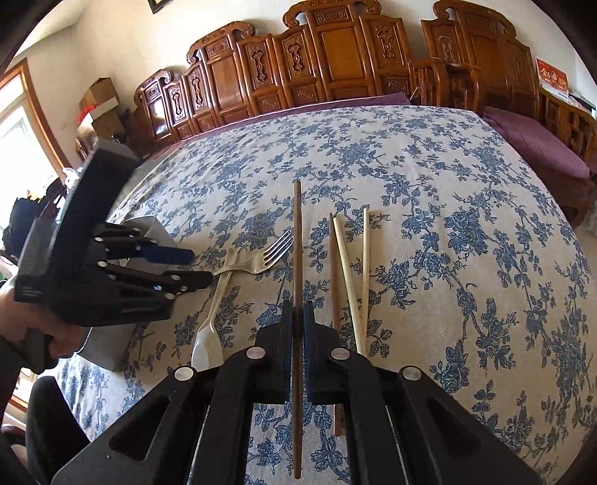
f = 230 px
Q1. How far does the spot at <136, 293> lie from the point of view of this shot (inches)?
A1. 4.8

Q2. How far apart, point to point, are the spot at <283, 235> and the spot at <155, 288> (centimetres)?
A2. 14.3

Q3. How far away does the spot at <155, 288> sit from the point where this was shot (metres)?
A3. 0.145

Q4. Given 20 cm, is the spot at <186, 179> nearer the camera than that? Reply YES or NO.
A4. NO.

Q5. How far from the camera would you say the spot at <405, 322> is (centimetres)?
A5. 15.2

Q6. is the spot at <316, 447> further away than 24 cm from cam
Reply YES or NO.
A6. NO.

